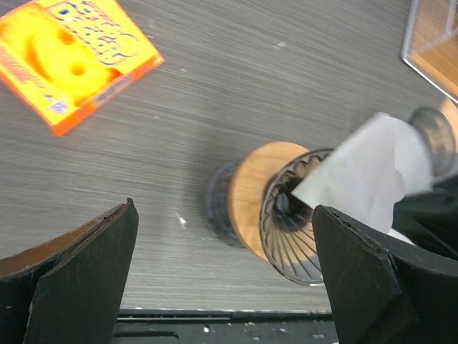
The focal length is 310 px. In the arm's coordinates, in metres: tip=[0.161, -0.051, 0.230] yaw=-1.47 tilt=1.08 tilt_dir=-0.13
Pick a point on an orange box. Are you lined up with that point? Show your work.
Orange box: pixel (65, 50)
Spot straight below the gripper: (149, 217)
Gap right in the image ≈ -0.096 m
Gap up in the image ≈ 0.158 m
Image right, in the arm's axes = (cos(yaw), sin(yaw)) = (cos(-1.47), sin(-1.47)) = (0.101, -0.995)
Image up, in the arm's axes = (-sin(yaw), cos(yaw)) = (0.995, 0.101)
Move = gap right × image right + gap up × image up = -0.096 × (0.101, -0.995) + 0.158 × (0.995, 0.101) = (0.148, 0.111) m
New position = tip + move = (0.161, -0.051) + (0.148, 0.111) = (0.309, 0.060) m
Length of the move = √(0.148² + 0.111²) = 0.185 m
Lined up (within 0.02 m)? 0.185 ≥ 0.02, so no
